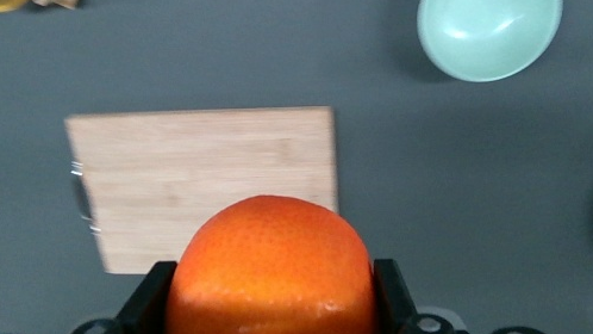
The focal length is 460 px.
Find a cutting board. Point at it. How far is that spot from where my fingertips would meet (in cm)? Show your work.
Where the fingertips would meet: at (277, 299), depth ≈ 16.4 cm
Cutting board: at (161, 172), depth ≈ 59.3 cm
Ahead = object depth − fingertip depth = 59.3 − 16.4 = 42.9 cm
Right of the fingertips ≈ -17.6 cm
Down from the fingertips ≈ -0.1 cm
Straight-line distance = √(ahead² + right² + down²) = √(42.9² + (-17.6)² + (-0.1)²) = 46.4 cm
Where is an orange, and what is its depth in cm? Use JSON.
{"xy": [272, 310], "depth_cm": 11.8}
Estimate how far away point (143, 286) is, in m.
0.137
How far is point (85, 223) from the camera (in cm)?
64.5
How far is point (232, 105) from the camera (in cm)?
56.5
